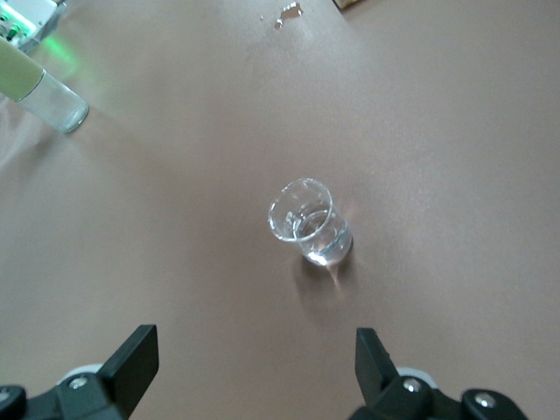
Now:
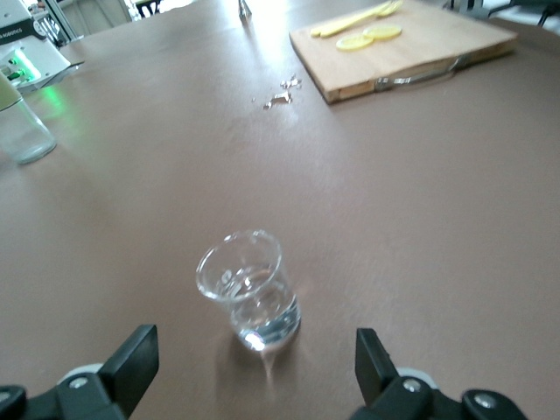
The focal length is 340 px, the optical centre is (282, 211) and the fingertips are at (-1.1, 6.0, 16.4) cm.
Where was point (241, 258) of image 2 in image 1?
[297, 199]
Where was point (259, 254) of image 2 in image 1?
[311, 194]
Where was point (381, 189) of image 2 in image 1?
[406, 104]
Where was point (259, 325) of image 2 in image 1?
[321, 248]
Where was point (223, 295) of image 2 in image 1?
[291, 231]
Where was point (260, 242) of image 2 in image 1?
[311, 187]
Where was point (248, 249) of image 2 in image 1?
[302, 193]
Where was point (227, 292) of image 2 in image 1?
[292, 228]
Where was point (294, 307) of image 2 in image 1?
[346, 229]
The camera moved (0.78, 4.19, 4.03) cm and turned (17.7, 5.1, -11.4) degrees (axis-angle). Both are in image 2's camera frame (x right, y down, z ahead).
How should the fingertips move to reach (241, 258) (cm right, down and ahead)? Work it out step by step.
In image 1: (297, 199)
Lens distortion: small
Corrected for the turn = (297, 199) rotated by (-17.7, -5.1, 11.4) degrees = (258, 306)
Shift in y = 306 - 258 = 48 px
Pixels from centre = 306 - 211 = 95 px
Depth = (focal length × move down - pixels from centre × move ahead) / shift = (340 × 4.19 - 95 × 4.03) / 48 = (1424.6 - 382.85) / 48 = 1041.75 / 48 = 21.7 cm
Right of the camera = (x - centre x) × depth / focal length = (241 - 282) × 21.7 / 340 = -2.6 cm
Down from the camera = (y - centre y) × depth / focal length = (258 - 211) × 21.7 / 340 = 3.0 cm
From the fingertips = (right, down, depth) - fingertips = (-2.6, 3.0, 21.7) - (-1.1, 6.0, 16.4) = (-1.5, -3.0, 5.3) cm
Between the fingers? no
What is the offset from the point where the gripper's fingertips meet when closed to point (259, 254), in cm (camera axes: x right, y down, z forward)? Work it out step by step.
In image 1: (311, 194)
Lens distortion: small
Corrected for the turn = (311, 194) rotated by (-17.7, -5.1, 11.4) degrees = (273, 304)
Shift in y = 304 - 254 = 50 px
Pixels from centre = 304 - 211 = 93 px
Depth = (focal length × move down - pixels from centre × move ahead) / shift = (340 × 4.19 - 93 × 4.03) / 50 = (1424.6 - 374.79) / 50 = 1049.81 / 50 = 21.0 cm
Right of the camera = (x - centre x) × depth / focal length = (259 - 282) × 21.0 / 340 = -1.4 cm
Down from the camera = (y - centre y) × depth / focal length = (254 - 211) × 21.0 / 340 = 2.7 cm
From the fingertips = (right, down, depth) - fingertips = (-1.4, 2.7, 21.0) - (-1.1, 6.0, 16.4) = (-0.3, -3.3, 4.6) cm
Between the fingers? no
